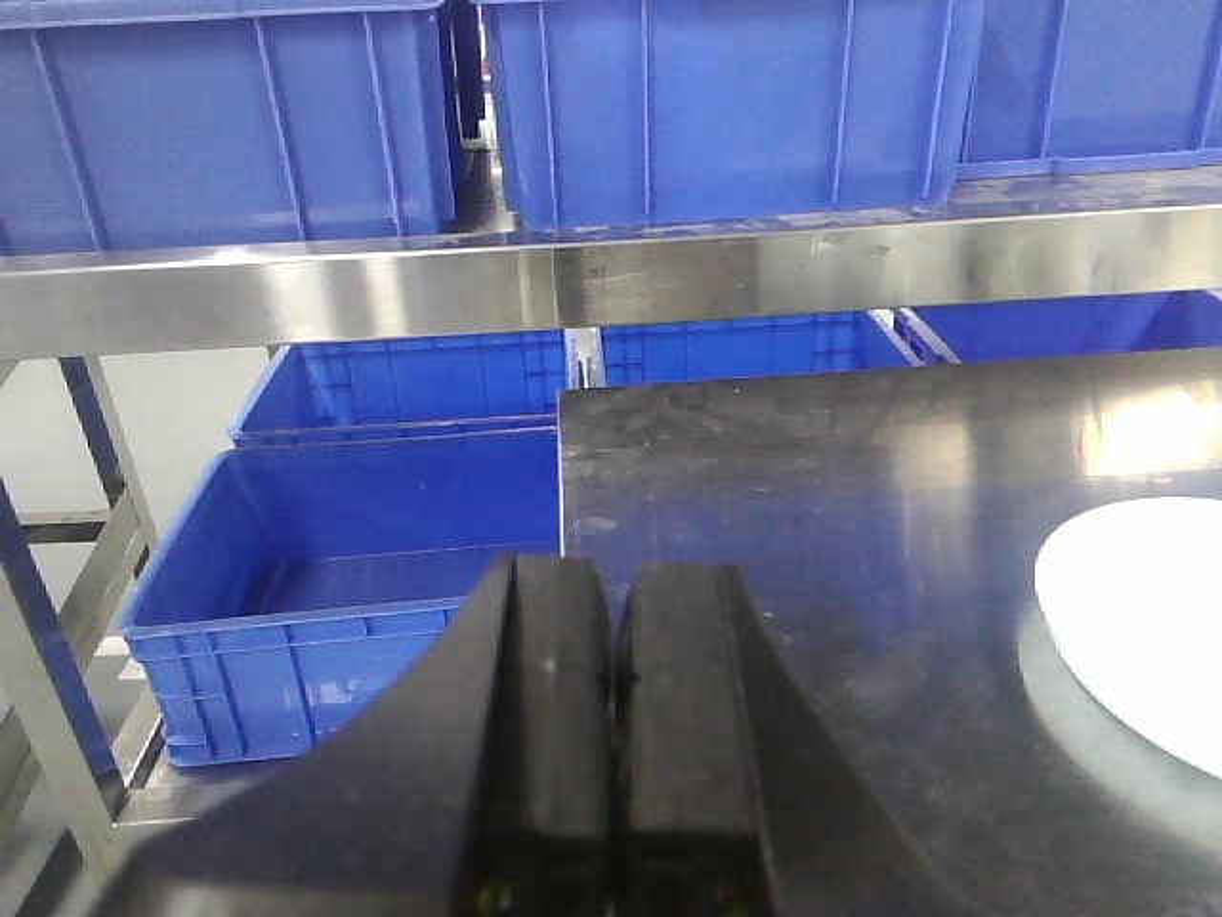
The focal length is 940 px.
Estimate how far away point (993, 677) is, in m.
0.387
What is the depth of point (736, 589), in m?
0.105
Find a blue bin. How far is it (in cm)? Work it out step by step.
Location: (655, 109)
Opposite edges: (497, 114), (965, 114)
Span in pixels = 965 - 497 = 468 px
Actual span ≈ 31.7 cm
Distance = focal length × actual span / span in pixels = 940 × 31.7 / 468 = 63.7 cm
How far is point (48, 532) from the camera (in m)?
1.610
